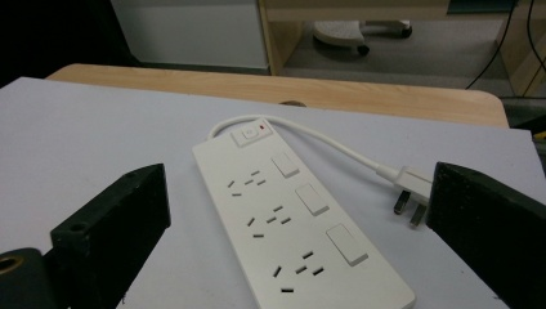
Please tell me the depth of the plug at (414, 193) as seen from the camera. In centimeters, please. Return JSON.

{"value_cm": 21.0}

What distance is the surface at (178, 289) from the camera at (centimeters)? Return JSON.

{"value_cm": 21.0}

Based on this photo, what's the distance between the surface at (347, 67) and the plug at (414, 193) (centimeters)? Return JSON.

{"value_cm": 150.7}

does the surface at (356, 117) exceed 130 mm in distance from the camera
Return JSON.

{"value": true}

